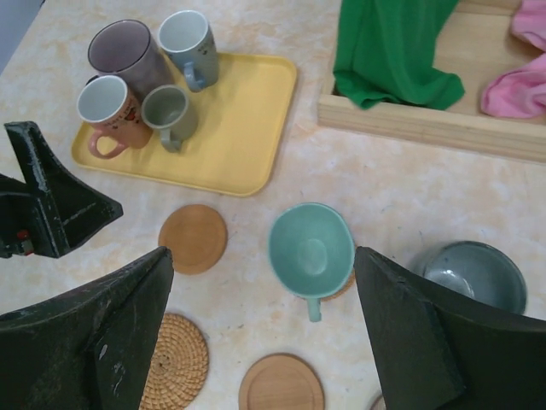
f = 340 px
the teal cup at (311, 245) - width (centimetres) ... 8.4
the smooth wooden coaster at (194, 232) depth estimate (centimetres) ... 42.2
